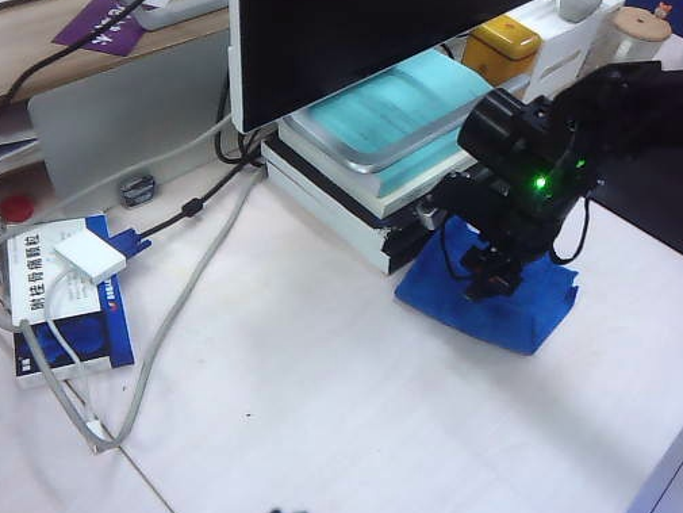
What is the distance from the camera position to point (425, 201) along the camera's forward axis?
69.3cm

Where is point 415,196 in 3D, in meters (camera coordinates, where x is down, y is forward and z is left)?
(-0.069, 0.708, -0.086)

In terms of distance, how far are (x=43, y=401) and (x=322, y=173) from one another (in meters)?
0.37

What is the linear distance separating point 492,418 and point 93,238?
0.44m

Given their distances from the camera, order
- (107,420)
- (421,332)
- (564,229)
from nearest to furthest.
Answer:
(107,420)
(421,332)
(564,229)

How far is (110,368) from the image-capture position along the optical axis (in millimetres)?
578

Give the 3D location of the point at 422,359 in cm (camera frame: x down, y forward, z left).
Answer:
(10.5, 62.4, -8.3)

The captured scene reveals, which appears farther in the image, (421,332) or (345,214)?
(345,214)

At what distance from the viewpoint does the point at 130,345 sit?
576 mm

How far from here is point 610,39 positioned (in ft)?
3.31

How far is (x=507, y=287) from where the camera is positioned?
0.59 metres

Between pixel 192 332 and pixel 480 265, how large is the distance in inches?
11.54

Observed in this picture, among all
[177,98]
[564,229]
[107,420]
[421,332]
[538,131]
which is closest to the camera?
[538,131]

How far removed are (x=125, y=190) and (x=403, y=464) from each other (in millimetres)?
436

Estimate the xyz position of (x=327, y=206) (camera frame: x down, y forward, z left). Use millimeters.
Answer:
(-59, 719, 16)

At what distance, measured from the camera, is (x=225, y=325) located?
0.63 m

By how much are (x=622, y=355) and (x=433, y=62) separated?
1.446ft

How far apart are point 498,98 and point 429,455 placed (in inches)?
12.65

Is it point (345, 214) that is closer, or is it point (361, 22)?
point (361, 22)

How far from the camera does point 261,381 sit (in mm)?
587

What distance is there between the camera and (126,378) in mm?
574

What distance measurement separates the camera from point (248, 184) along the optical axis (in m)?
0.77
